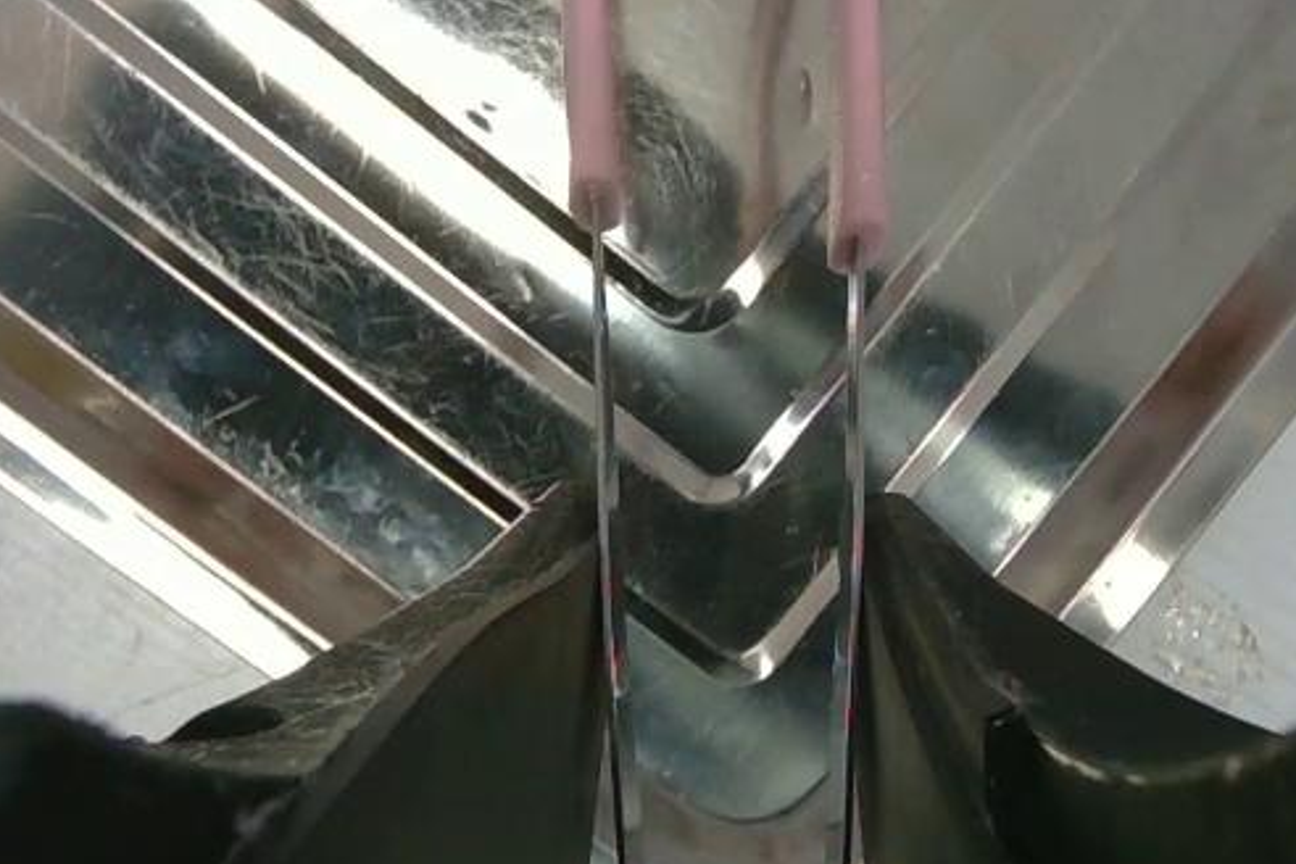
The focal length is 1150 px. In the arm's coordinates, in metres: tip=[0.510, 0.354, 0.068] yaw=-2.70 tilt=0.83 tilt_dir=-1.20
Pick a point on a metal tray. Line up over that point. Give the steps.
Metal tray: pixel (104, 127)
Going straight down, the gripper lands at: (708, 463)
Offset right in the image ≈ -0.099 m
Offset up in the image ≈ 0.057 m
Image right, in the arm's axes = (cos(yaw), sin(yaw)) = (cos(-2.70), sin(-2.70)) = (-0.904, -0.427)
Image up, in the arm's axes = (-sin(yaw), cos(yaw)) = (0.427, -0.904)
Move = offset right × image right + offset up × image up = -0.099 × (-0.904, -0.427) + 0.057 × (0.427, -0.904) = (0.114, -0.009) m
Target = tip + move = (0.510, 0.354) + (0.114, -0.009) = (0.624, 0.345) m
Distance to move = √(0.114² + (-0.009)²) = 0.114 m
Already lined up (within 0.02 m)? 0.114 ≥ 0.02, so no
